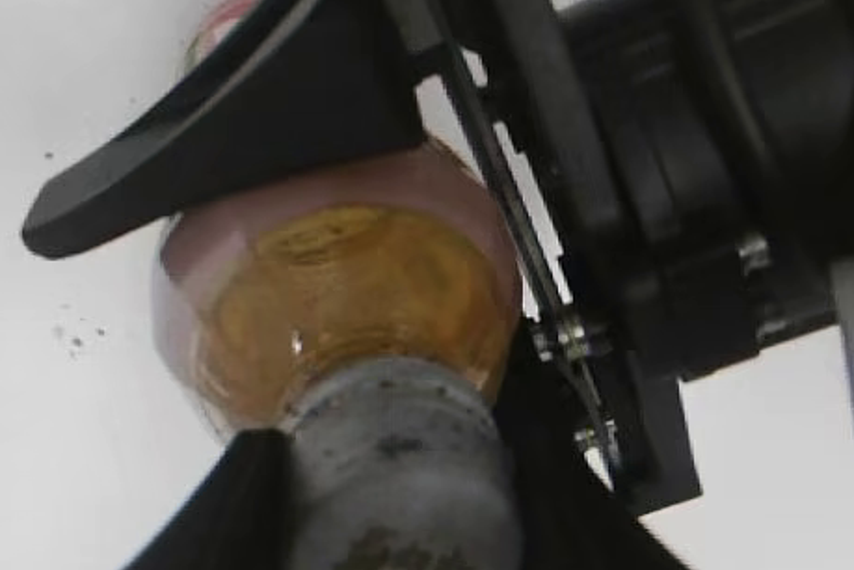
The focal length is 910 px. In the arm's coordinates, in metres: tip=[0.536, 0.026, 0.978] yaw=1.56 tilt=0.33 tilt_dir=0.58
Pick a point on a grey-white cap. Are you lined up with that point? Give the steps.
Grey-white cap: pixel (404, 528)
Spot straight below the gripper: (403, 507)
Offset right in the picture ≈ -0.002 m
Offset up in the picture ≈ 0.014 m (as if seen from straight overhead; perspective puts the point's pixel below the landing spot)
Picture right, in the arm's axes = (cos(yaw), sin(yaw)) = (cos(1.56), sin(1.56)) = (0.011, 1.000)
Picture up, in the arm's axes = (-sin(yaw), cos(yaw)) = (-1.000, 0.011)
Move = offset right * picture right + offset up * picture up = -0.002 * (0.011, 1.000) + 0.014 * (-1.000, 0.011) = (-0.014, -0.002) m
Goal = tip + move = (0.536, 0.026) + (-0.014, -0.002) = (0.522, 0.024) m
Length of the move = sqrt((-0.014)^2 + (-0.002)^2) = 0.014 m
Lined up (within 0.02 m)? 0.014 < 0.02, so yes
